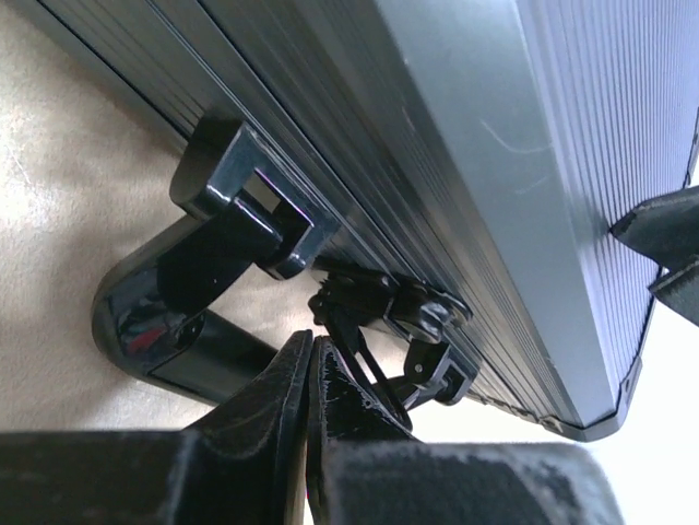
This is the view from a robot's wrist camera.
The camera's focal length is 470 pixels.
Seen from the camera, point (x=175, y=371) lies at a depth of 4.9 inches.
Seen from the camera, point (x=236, y=123) lies at a depth of 3.6 inches.
Seen from the camera, point (x=341, y=93) lies at a depth of 2.9 inches.
Seen from the camera, point (x=490, y=115) lies at a depth of 3.0 inches.
Seen from the camera, point (x=272, y=317) lies at a depth of 6.7 inches.
